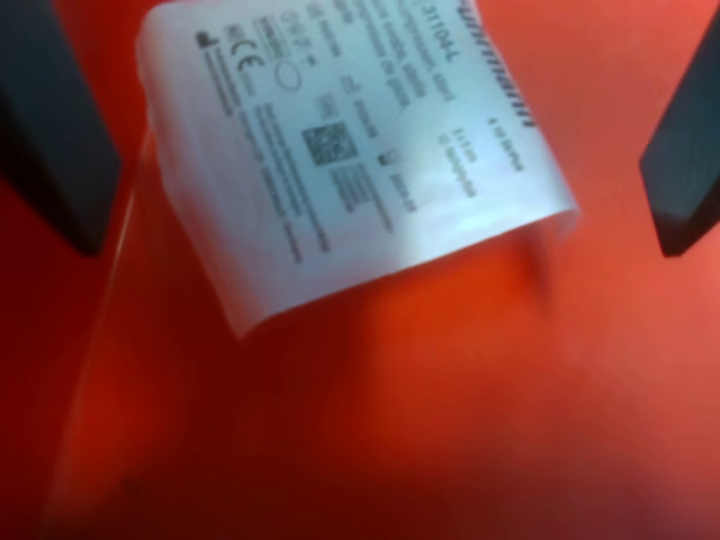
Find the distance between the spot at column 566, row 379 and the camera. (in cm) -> 13 centimeters
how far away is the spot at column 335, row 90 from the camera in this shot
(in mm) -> 129 millimeters
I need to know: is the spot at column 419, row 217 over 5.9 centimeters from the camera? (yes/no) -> yes
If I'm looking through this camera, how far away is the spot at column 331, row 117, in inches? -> 5 inches
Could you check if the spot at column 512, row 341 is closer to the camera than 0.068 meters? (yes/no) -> no
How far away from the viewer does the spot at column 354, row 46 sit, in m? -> 0.13 meters
